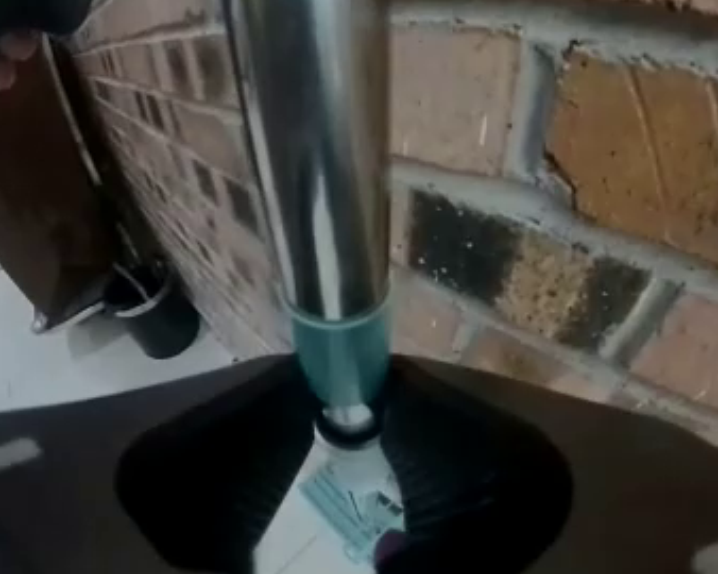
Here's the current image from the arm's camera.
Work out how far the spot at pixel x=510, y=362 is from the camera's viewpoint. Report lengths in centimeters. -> The spot at pixel x=510, y=362 sits about 15.8 centimeters away.
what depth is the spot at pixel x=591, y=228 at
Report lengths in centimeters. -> Approximately 8.9 centimeters.
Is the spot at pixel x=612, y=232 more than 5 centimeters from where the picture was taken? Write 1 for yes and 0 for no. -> 1
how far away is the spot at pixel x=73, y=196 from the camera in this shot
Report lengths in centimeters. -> Its depth is about 74.8 centimeters.
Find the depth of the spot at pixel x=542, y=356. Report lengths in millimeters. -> I'd say 140 millimeters.
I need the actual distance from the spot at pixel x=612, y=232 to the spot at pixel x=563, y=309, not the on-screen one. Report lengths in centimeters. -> It's about 4.0 centimeters.
